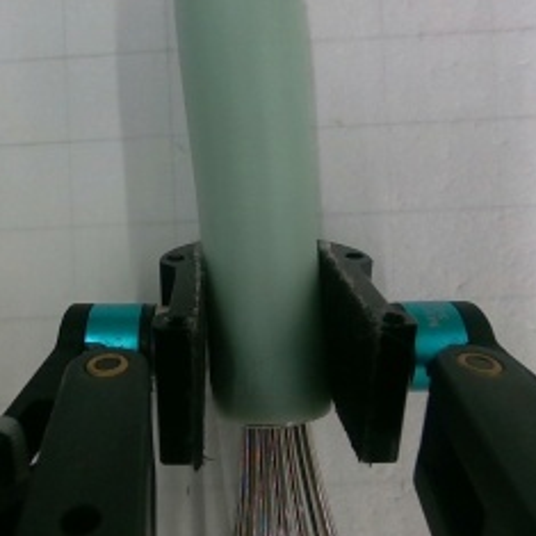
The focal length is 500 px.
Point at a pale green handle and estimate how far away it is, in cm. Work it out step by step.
Location: (240, 30)
Edge pixels: (200, 212), (318, 200)
Span in the image = √((318 − 200)² + (212 − 200)²) = 119 px
Real span ≈ 2.1 cm
Depth = focal length × real span ÷ span in the image = 500 × 2.1 ÷ 119 = 8.8 cm
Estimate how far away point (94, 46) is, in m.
0.113
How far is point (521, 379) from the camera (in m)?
0.065
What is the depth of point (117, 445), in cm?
5.5
